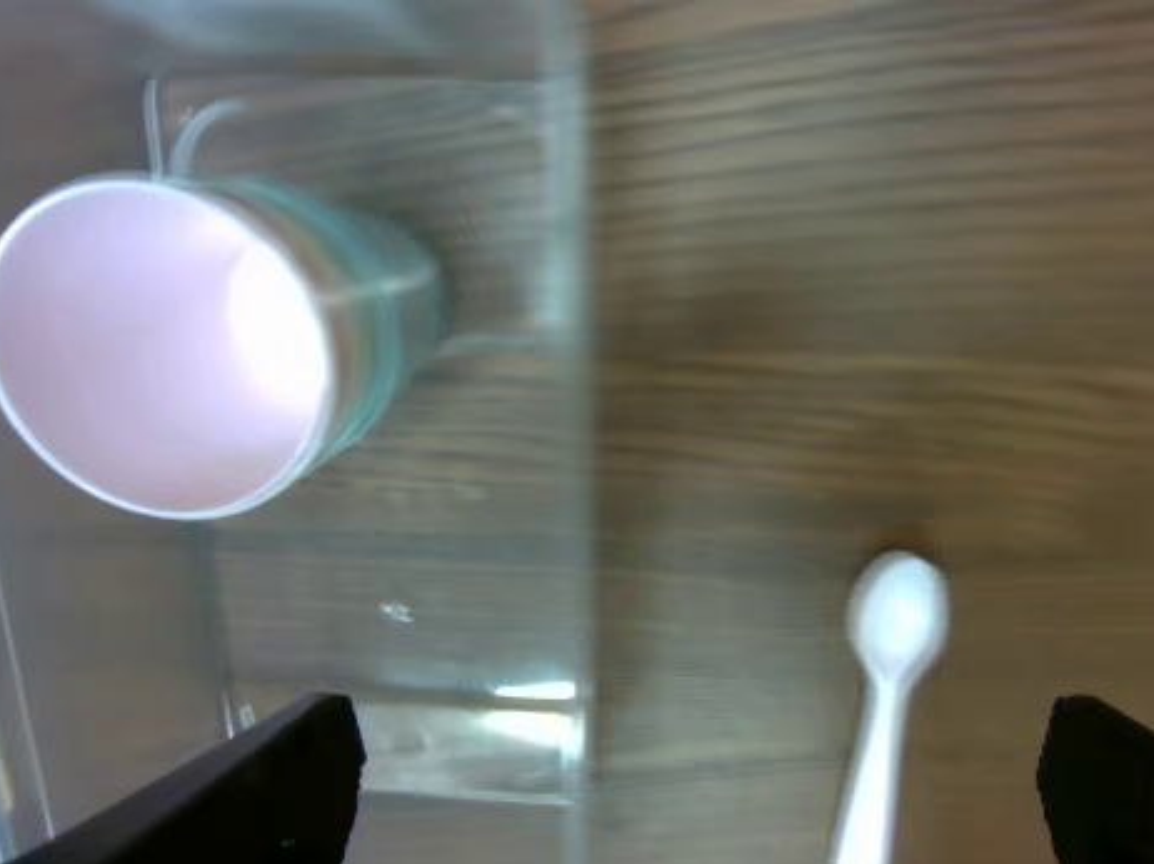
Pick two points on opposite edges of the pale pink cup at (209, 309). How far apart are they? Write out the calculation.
Physical span ≈ 7.4 cm
Edge pixels: (197, 517), (217, 183)
Span in the image = √((217 - 197)² + (517 - 183)²) = 335 px
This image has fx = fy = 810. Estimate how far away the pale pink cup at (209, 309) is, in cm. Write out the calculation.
Depth = focal length × physical span / span in the image = 810 × 7.4 / 335 = 17.9 cm
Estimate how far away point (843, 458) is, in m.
0.303
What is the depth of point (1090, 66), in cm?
26.4
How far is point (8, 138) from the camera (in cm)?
29.1
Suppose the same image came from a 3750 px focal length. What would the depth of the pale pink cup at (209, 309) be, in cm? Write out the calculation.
Depth = focal length × physical span / span in the image = 3750 × 7.4 / 335 = 82.8 cm
